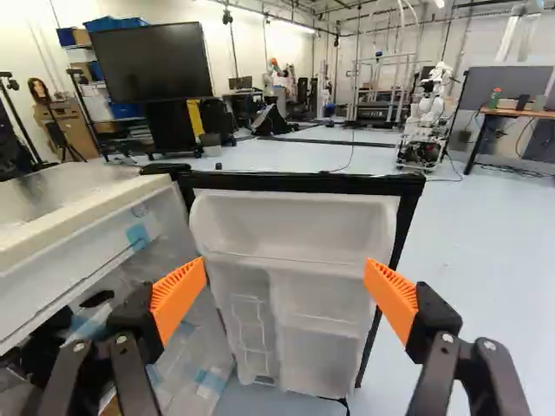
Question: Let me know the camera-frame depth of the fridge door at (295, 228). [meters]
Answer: 0.415 m

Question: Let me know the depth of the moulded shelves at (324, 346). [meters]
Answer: 0.546 m

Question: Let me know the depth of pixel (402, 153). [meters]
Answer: 2.684 m

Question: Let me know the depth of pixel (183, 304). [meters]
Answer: 0.146 m

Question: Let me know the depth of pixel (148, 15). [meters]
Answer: 4.134 m

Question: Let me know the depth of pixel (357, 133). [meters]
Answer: 4.937 m

